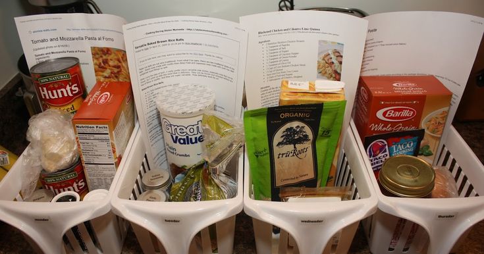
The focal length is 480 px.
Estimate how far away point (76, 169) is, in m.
0.809
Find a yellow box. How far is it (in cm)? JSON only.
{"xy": [310, 91], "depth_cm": 78.1}
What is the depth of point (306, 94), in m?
0.778
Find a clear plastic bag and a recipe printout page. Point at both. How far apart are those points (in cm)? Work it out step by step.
Clear plastic bag: at (48, 146), depth ~ 79.1 cm
Recipe printout page: at (184, 65), depth ~ 85.0 cm
Difference across the image ~ 25.6 cm
Depth difference = 85.0 - 79.1 = 5.9 cm
Total distance = sqrt(difference across the image**2 + depth difference**2) = sqrt(25.6**2 + 5.9**2) = 26.3 cm
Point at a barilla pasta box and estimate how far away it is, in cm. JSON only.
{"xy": [104, 130], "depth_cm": 77.1}
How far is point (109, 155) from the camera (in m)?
0.792
